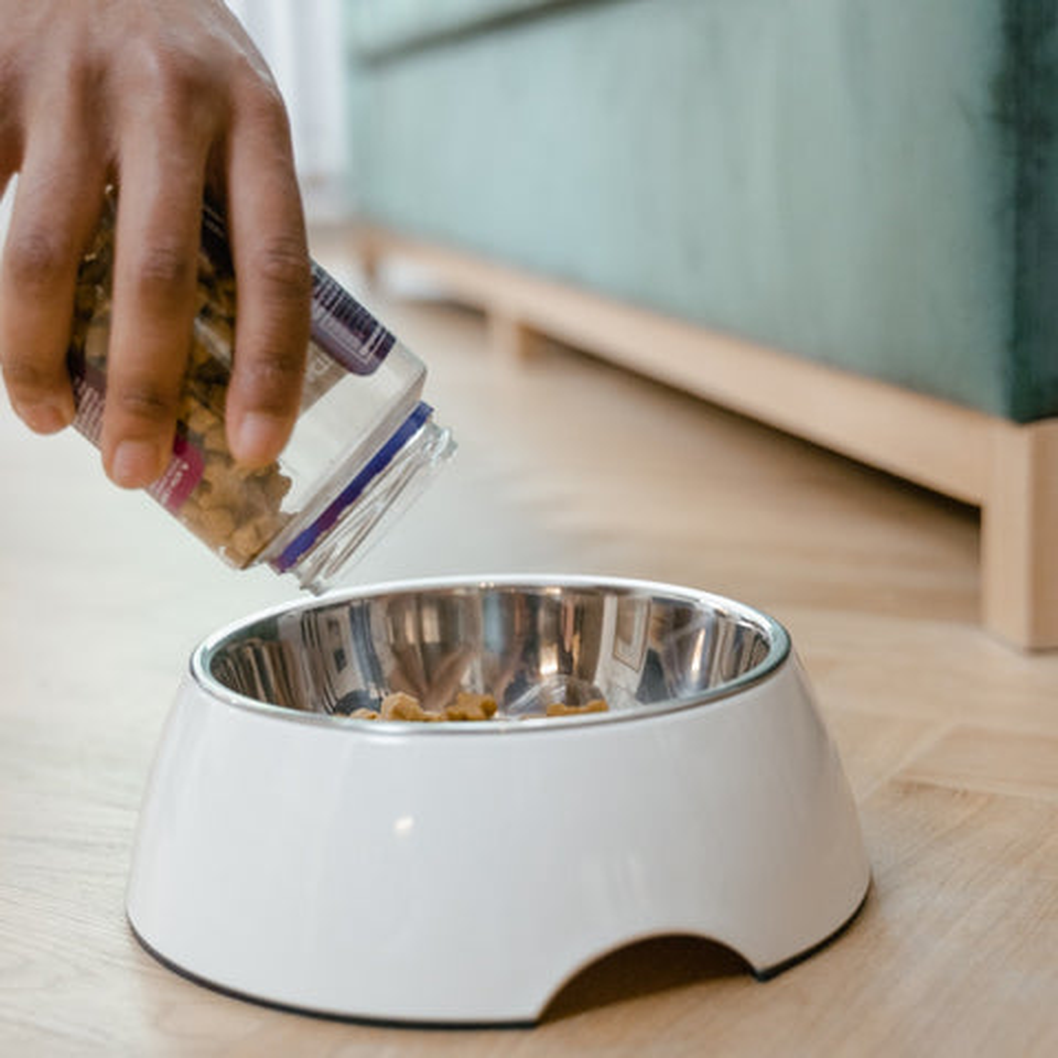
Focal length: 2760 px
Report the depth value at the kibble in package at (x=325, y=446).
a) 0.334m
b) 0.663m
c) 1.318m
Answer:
b) 0.663m
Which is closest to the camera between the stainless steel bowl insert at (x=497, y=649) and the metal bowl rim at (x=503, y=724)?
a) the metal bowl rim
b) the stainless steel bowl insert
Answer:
a) the metal bowl rim
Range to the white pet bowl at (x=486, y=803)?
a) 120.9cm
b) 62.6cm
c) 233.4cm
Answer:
b) 62.6cm
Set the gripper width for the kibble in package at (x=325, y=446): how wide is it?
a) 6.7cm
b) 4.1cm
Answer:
a) 6.7cm
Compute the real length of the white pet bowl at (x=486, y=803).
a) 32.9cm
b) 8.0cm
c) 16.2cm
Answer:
c) 16.2cm
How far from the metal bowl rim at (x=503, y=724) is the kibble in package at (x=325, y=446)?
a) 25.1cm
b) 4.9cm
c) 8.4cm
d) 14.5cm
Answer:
c) 8.4cm
